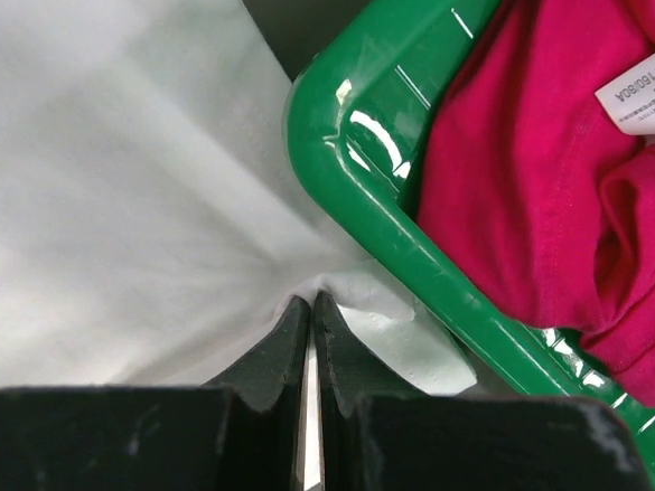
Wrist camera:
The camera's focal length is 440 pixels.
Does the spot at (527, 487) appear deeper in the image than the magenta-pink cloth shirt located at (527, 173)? no
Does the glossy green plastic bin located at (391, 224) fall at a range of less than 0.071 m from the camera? no
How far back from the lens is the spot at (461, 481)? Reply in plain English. Depth: 0.030 m.
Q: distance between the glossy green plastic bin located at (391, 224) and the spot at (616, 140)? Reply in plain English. About 0.109 m apart.
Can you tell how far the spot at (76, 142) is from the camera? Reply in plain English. The spot at (76, 142) sits about 0.132 m away.
